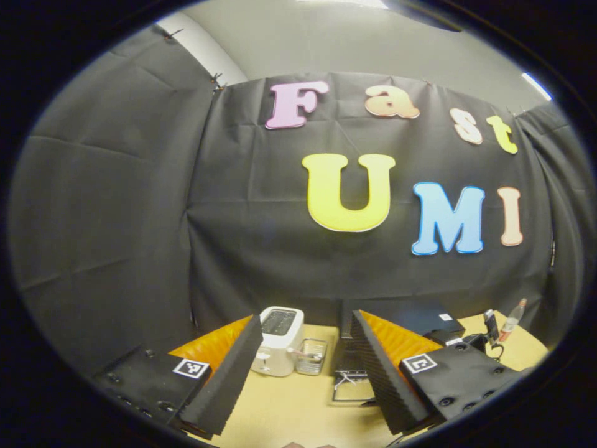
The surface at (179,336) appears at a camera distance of twenty-four inches.
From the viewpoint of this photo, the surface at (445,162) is twenty-five inches away.
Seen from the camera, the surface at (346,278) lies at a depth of twenty-eight inches.
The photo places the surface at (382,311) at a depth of twenty inches.
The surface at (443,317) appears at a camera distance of sixteen inches.
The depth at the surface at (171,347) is twenty-two inches.
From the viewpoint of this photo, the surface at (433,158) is twenty-five inches away.
